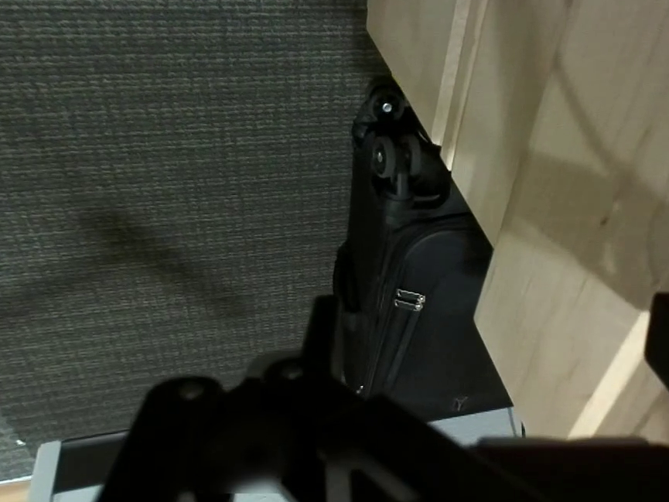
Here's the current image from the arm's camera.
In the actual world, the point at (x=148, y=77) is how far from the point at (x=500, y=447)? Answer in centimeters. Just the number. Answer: 74.7
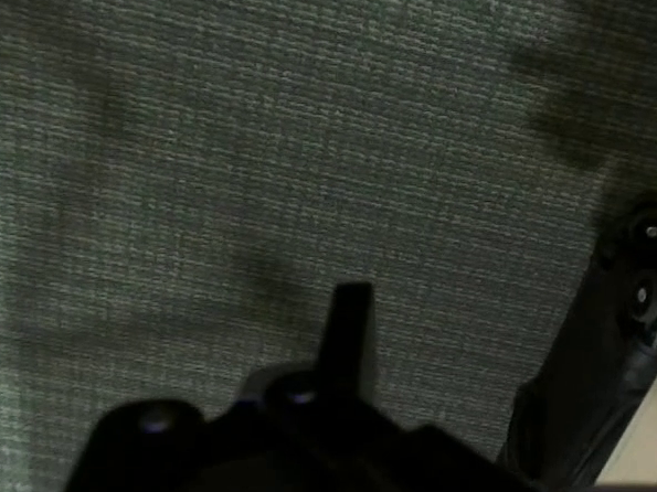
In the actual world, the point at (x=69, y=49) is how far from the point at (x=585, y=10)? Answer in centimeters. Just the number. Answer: 50.8
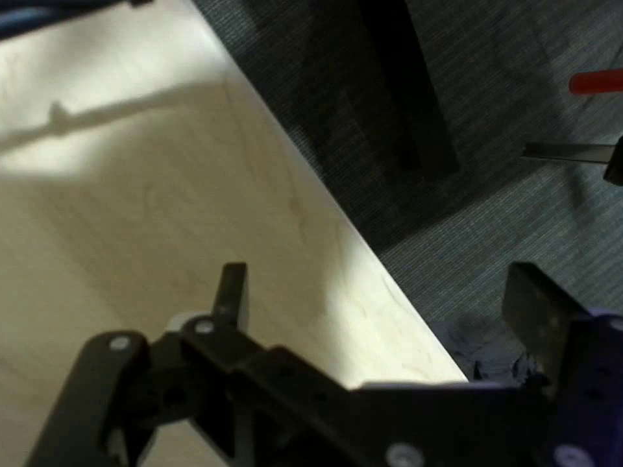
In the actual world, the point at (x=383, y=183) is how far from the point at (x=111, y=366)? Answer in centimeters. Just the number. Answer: 108.0
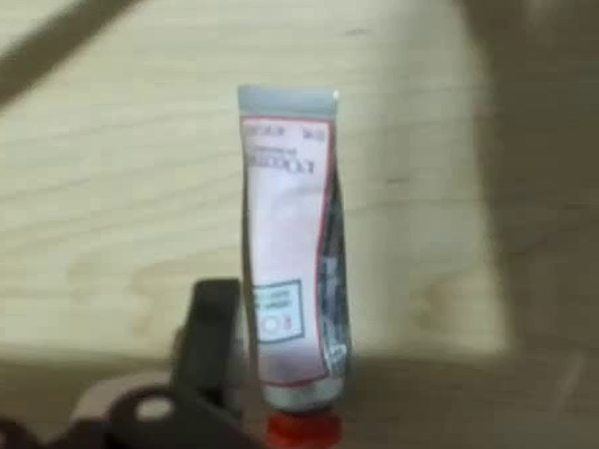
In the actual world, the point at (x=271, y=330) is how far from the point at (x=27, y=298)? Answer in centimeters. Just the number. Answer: 6.6
